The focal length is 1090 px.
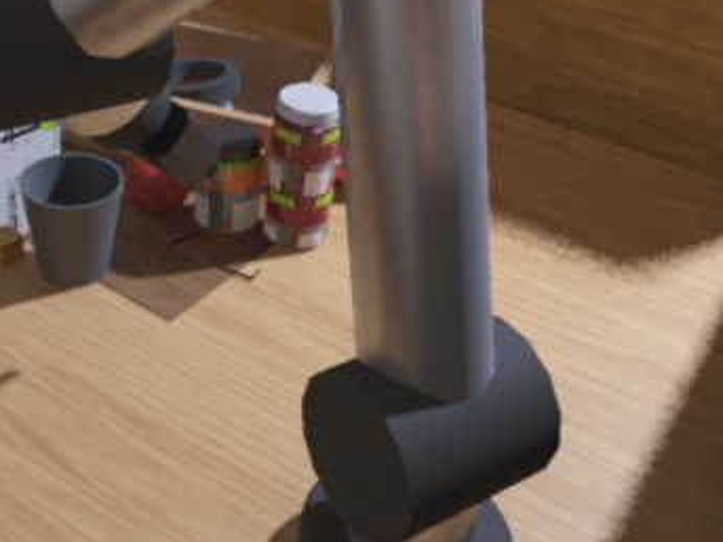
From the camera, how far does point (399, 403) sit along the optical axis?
2.102ft

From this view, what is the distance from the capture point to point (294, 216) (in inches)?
40.52

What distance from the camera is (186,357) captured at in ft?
3.016

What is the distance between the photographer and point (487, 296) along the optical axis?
0.653 m

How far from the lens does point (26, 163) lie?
3.217 ft

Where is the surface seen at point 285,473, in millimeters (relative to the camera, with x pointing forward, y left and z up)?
(834, 58, -148)

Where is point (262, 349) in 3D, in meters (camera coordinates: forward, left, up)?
(0.940, 0.085, -0.065)

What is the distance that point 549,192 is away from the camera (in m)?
1.201

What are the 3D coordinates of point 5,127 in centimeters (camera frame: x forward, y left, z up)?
(64.3, 21.6, 8.6)

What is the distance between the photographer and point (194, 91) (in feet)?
3.747

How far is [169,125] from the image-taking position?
2.507ft

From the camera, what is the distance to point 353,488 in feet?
2.244
